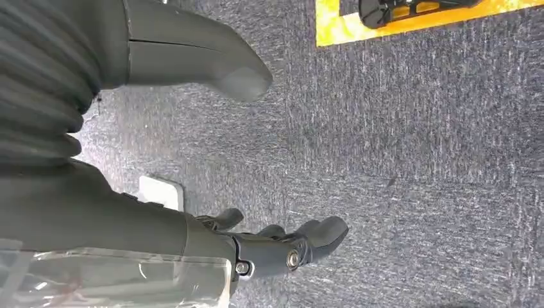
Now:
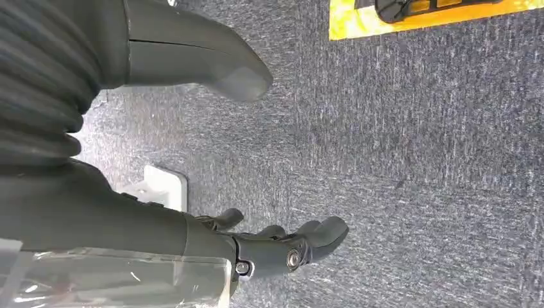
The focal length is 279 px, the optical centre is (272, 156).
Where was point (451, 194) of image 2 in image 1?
[440, 189]
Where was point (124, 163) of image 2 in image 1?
[118, 176]
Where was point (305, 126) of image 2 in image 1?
[298, 130]
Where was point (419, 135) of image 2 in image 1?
[407, 134]
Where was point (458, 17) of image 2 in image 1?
[436, 21]
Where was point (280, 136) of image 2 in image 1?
[273, 141]
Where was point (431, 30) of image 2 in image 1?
[412, 34]
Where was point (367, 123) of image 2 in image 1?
[357, 125]
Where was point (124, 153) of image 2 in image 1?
[117, 165]
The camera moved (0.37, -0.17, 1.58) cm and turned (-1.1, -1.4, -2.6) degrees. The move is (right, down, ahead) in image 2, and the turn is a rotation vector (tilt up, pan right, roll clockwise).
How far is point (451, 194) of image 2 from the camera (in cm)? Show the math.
Match in image 1: (440, 189)
Lens distortion: small
Without the rotation = (440, 189) rotated by (1.1, 1.4, 2.6) degrees = (447, 192)
Disparity in x = 447 - 451 = -4 px, too small to triangulate
Depth by eye ≈ 51.3 cm
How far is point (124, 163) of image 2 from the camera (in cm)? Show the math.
Match in image 1: (118, 176)
Lens distortion: small
Without the rotation = (118, 176) rotated by (1.1, 1.4, 2.6) degrees = (126, 164)
Disparity in x = 126 - 124 = 2 px, too small to triangulate
Depth by eye ≈ 124.7 cm
